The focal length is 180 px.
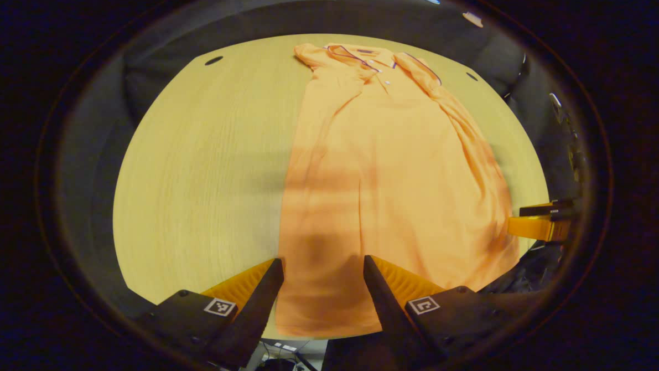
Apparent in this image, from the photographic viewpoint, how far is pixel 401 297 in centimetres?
7.7

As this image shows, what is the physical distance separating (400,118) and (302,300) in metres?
0.285

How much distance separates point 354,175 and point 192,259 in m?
0.220

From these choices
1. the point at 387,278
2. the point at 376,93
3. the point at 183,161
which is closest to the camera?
the point at 387,278

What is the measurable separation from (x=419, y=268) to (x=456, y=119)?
0.943 ft

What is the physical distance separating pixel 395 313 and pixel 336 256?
0.099 meters

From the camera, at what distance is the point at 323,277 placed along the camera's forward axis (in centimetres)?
14.8

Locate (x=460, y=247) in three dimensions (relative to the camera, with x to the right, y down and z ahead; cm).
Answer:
(16.5, 8.8, 16.4)

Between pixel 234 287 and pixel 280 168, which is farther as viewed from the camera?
pixel 280 168

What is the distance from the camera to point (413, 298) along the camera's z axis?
2.89 inches

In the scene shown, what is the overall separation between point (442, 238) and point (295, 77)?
1.207ft

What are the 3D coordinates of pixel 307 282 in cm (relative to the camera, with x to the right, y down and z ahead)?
(-2.0, 10.5, 14.6)

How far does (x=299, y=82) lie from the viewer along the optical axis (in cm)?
25.9

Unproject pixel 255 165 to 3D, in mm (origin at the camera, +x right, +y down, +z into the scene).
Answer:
(-85, -26, 189)

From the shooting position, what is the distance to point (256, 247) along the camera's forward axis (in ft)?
0.516

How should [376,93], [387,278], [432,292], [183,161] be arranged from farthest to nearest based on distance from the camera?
[376,93] > [183,161] > [387,278] > [432,292]

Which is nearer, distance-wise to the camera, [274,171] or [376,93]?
[274,171]

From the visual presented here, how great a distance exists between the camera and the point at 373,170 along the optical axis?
0.639 feet

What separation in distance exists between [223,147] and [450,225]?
30.7 centimetres

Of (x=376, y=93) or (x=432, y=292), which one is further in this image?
(x=376, y=93)

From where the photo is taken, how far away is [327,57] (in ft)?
0.939

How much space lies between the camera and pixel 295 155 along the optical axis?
19.6 cm

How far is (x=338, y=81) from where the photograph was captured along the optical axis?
0.831 ft
